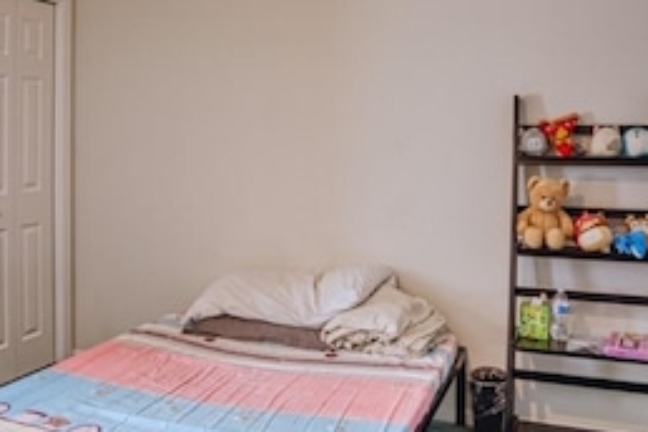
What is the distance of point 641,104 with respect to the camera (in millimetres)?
2995

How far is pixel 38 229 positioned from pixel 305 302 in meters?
1.57

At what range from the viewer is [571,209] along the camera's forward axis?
10.2ft

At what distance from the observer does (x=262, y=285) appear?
3.39m

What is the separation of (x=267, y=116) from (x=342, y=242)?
728 millimetres

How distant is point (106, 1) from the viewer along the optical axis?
12.5 feet

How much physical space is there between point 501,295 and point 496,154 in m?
0.62

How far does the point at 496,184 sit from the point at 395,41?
0.80 m

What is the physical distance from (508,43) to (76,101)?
235 cm

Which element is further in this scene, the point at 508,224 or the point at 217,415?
the point at 508,224

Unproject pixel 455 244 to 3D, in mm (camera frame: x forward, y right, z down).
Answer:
(3316, 589, 116)

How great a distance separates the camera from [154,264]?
390cm

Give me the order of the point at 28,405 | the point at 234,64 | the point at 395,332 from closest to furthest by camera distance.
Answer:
the point at 28,405 < the point at 395,332 < the point at 234,64

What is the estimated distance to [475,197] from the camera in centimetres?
326

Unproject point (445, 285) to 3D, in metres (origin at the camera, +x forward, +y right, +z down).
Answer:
(3.35, 0.55, 0.30)

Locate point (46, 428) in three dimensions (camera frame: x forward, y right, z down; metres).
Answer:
(2.21, -0.83, 0.62)

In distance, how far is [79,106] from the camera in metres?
3.94

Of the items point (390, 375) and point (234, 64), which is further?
point (234, 64)

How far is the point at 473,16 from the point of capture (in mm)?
3175

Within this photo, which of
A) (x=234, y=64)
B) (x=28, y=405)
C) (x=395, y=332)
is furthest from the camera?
(x=234, y=64)

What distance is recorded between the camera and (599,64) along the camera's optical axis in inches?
119

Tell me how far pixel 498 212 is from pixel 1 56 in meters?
2.52

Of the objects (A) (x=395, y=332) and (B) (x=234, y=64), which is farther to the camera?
(B) (x=234, y=64)
